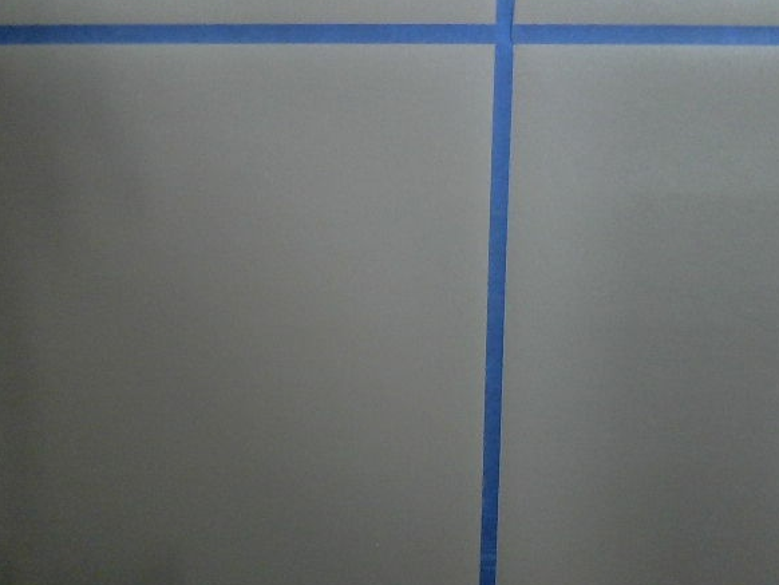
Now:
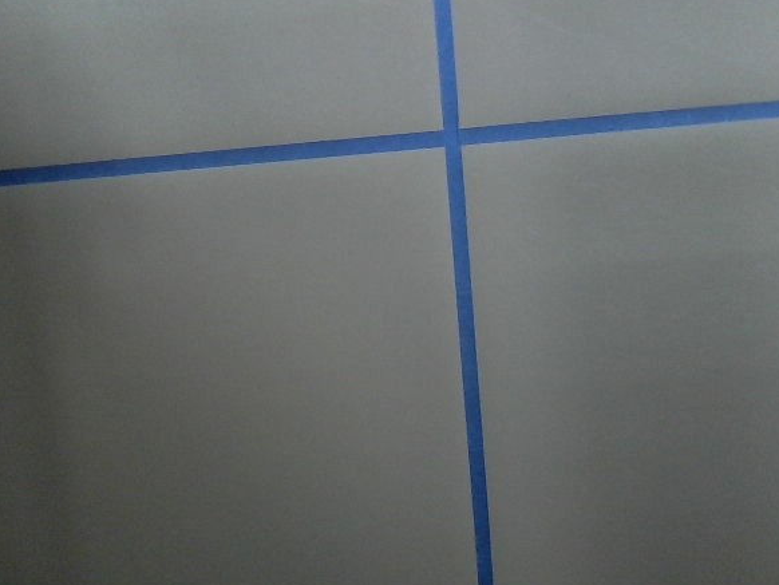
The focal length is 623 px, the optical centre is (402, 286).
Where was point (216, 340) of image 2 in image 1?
[216, 244]
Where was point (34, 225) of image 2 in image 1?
[13, 93]
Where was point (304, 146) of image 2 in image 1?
[334, 28]
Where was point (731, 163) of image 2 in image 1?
out of view
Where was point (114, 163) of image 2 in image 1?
[112, 29]
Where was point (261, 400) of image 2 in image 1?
[263, 315]
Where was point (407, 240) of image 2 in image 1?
[442, 148]
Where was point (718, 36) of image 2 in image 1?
out of view
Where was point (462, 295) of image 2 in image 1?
[496, 215]
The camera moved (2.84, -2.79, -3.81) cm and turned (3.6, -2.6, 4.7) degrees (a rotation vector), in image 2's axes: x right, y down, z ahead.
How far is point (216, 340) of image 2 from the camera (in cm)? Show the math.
Same point in image 1: (216, 244)
Lens distortion: small
With the camera's turn undone = (216, 244) rotated by (-3.6, 2.6, -4.7) degrees = (245, 297)
Parallax in y = 297 − 340 = -43 px
Pixels from centre = 297 − 286 = 11 px
Depth = (focal length × move down − pixels from centre × move ahead) ÷ parallax = (623 × (-2.79) − 11 × (-3.81)) ÷ (-43) = (-1738.17 − (-41.91)) ÷ (-43) = -1696.26 ÷ (-43) = 39.4 cm
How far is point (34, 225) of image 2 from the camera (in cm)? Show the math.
Same point in image 1: (13, 93)
Lens distortion: small
With the camera's turn undone = (13, 93) rotated by (-3.6, 2.6, -4.7) degrees = (45, 169)
Parallax in y = 169 − 225 = -56 px
Pixels from centre = 169 − 286 = -117 px
Depth = (focal length × move down − pixels from centre × move ahead) ÷ parallax = (623 × (-2.79) − (-117) × (-3.81)) ÷ (-56) = (-1738.17 − 445.77) ÷ (-56) = -2183.94 ÷ (-56) = 39.0 cm
